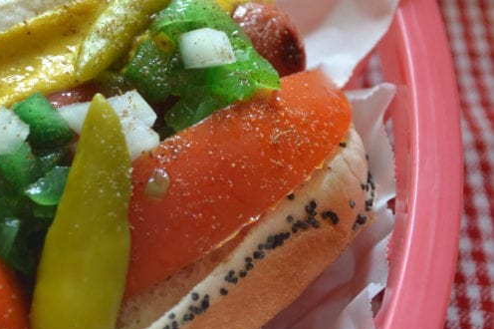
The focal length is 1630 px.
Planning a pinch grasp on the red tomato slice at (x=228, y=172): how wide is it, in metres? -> The red tomato slice at (x=228, y=172): about 0.022 metres.
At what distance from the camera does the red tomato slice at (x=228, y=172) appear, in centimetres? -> Roughly 31.7 centimetres.
